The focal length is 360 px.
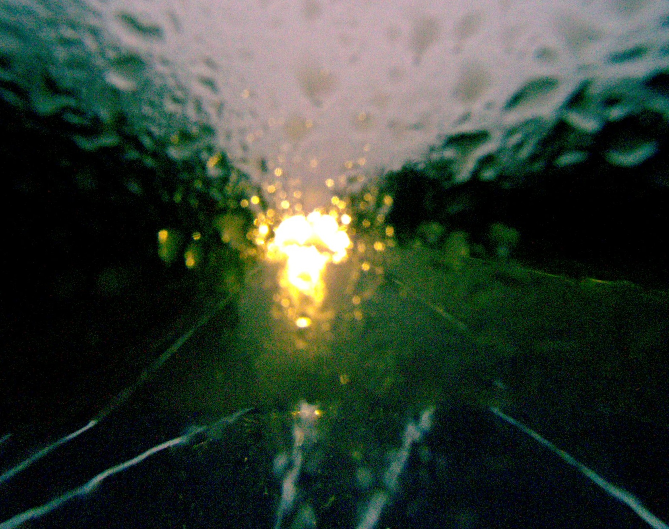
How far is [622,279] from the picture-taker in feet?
34.0

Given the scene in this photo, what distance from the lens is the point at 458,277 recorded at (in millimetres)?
10669

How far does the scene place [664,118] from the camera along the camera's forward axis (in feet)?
37.6

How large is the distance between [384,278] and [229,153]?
6905cm

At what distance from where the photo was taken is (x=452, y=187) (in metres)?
27.2

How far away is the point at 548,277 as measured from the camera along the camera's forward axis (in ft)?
33.1

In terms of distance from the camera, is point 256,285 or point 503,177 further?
point 503,177

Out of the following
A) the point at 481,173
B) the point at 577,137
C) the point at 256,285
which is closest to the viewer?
the point at 256,285

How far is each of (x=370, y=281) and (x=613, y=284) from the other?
18.3 ft

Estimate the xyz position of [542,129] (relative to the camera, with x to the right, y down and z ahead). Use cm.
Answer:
(1072, -705, 1900)

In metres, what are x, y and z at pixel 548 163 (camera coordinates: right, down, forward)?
(9.81, -4.71, 17.12)

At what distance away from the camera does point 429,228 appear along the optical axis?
29999mm

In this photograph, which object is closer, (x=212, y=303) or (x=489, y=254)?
(x=212, y=303)

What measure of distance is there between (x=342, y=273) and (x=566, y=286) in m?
5.90

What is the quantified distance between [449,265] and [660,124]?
26.2 ft

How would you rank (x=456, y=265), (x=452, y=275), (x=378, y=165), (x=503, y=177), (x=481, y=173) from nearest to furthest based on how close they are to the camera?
1. (x=452, y=275)
2. (x=456, y=265)
3. (x=503, y=177)
4. (x=481, y=173)
5. (x=378, y=165)

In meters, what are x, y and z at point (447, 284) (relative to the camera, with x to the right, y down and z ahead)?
(2.87, 0.49, 9.71)

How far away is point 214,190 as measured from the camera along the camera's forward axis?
1664cm

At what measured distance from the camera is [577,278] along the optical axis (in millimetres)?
9767

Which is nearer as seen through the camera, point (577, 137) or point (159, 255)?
point (159, 255)

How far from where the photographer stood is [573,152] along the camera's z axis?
15.7 m

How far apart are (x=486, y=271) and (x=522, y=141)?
40.9ft

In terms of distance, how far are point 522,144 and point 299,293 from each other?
52.9 feet
